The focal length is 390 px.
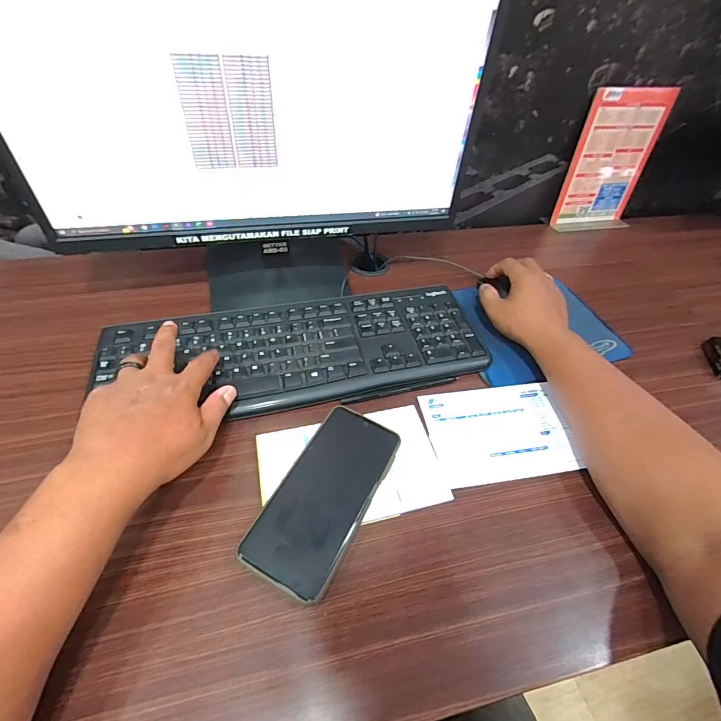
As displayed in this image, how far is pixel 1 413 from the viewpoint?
0.393 meters

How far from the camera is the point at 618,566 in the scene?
13.05 inches

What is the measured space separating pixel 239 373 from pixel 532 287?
1.167ft

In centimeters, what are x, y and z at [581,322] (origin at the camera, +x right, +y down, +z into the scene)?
(30.5, -5.3, 53.4)

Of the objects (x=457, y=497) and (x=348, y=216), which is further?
(x=348, y=216)

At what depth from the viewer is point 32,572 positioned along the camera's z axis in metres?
0.224

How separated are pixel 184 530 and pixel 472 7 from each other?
57.5 cm

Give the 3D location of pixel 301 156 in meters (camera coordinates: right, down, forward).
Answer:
(-0.078, -0.273, 0.516)

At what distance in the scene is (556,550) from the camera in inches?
13.27

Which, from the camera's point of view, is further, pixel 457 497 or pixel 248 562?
pixel 457 497

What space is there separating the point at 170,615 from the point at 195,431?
136 mm

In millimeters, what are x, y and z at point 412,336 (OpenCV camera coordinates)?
(64, -29, 472)

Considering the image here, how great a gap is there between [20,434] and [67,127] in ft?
1.025

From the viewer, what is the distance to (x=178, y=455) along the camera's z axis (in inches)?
11.99

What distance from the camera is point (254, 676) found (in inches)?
10.59

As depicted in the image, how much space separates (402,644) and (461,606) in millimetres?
53

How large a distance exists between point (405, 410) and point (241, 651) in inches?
9.71

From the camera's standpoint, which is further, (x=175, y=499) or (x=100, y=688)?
(x=175, y=499)

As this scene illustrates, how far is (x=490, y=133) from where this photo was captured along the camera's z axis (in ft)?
1.996

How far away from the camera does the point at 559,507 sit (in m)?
0.363

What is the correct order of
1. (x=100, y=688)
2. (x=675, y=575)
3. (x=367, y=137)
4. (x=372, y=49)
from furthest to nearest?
(x=367, y=137)
(x=372, y=49)
(x=675, y=575)
(x=100, y=688)

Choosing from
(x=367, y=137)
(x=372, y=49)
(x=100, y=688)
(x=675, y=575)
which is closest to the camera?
(x=100, y=688)

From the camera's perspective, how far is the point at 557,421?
420 mm
